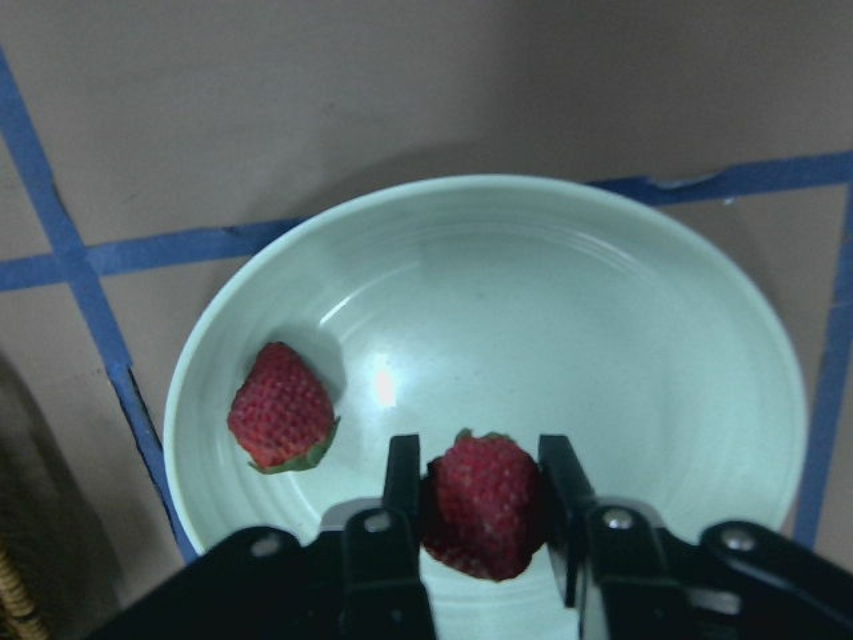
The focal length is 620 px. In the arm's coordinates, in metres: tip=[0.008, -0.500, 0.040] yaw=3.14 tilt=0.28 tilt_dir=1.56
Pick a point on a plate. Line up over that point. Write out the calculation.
Plate: pixel (525, 307)
Spot straight below the gripper: (482, 469)
Error right in the image ~ 0.015 m
Error up in the image ~ 0.023 m
Image right, in the arm's axes = (cos(yaw), sin(yaw)) = (cos(3.14), sin(3.14)) = (-1.000, 0.002)
Image up, in the arm's axes = (-sin(yaw), cos(yaw)) = (-0.002, -1.000)
Move = error right * image right + error up * image up = 0.015 * (-1.000, 0.002) + 0.023 * (-0.002, -1.000) = (-0.015, -0.023) m
New position = tip + move = (0.008, -0.500) + (-0.015, -0.023) = (-0.007, -0.523) m
Length of the move = sqrt((-0.015)**2 + (-0.023)**2) = 0.027 m
Lined up already (within 0.02 m)? 0.027 >= 0.02, so no
